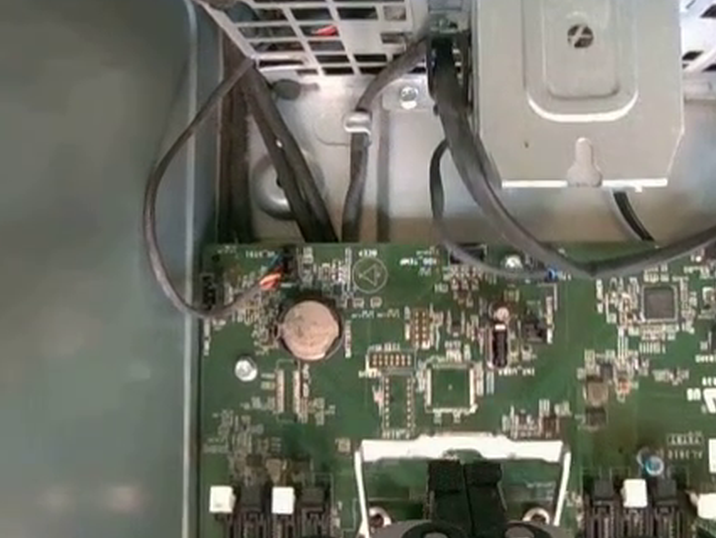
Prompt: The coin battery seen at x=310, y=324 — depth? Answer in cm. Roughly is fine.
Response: 24

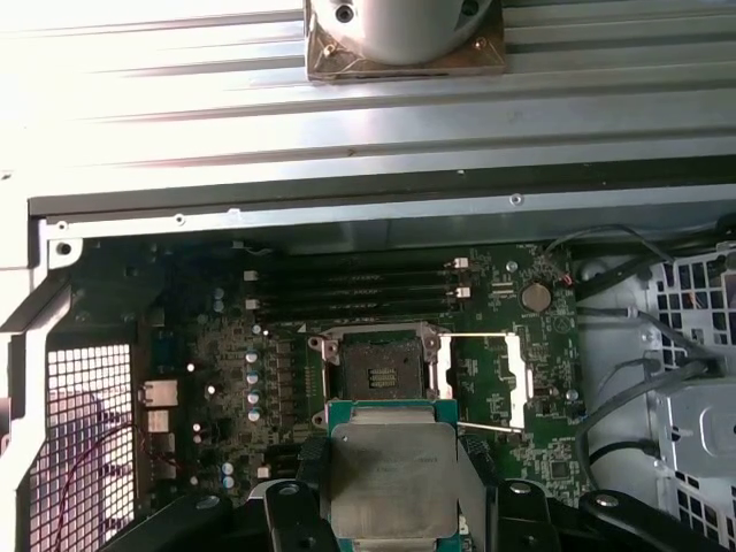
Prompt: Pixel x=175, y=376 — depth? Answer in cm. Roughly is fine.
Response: 32

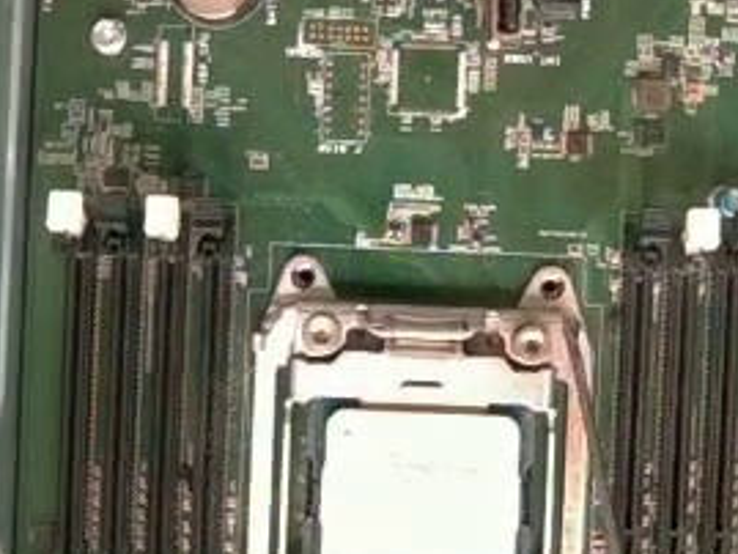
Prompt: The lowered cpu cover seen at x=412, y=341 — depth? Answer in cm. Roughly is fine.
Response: 24

